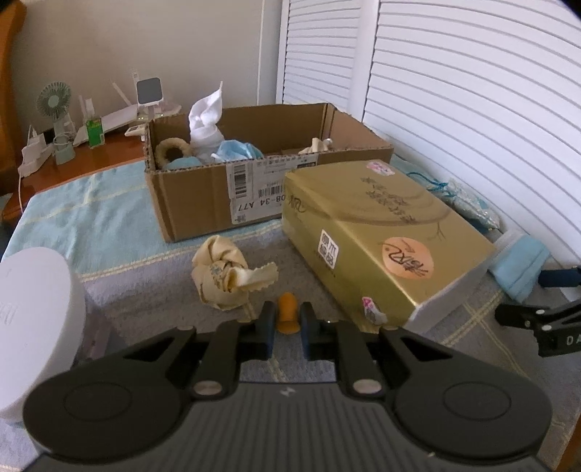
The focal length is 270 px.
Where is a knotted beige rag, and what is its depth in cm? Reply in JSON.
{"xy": [227, 277], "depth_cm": 14.9}
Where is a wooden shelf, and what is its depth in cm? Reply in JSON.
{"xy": [73, 163], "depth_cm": 46.5}
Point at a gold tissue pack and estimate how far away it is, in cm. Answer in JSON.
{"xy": [381, 239], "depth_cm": 13.7}
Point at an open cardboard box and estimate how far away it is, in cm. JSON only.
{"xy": [203, 203], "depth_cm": 19.8}
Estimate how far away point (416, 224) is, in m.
0.149
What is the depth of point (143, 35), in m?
0.540
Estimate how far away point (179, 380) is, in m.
0.068
